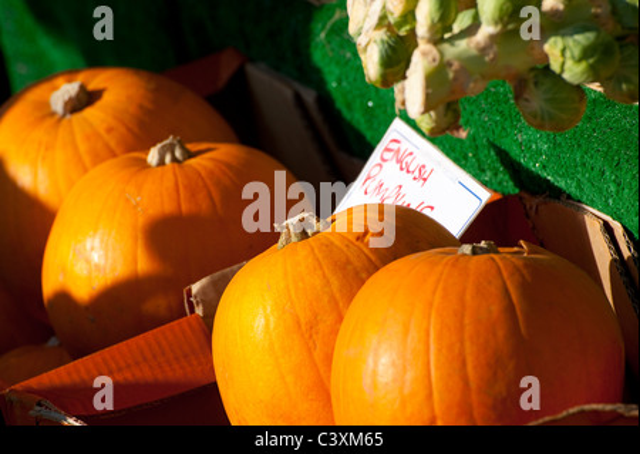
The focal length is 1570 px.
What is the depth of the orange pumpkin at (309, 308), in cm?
105.4
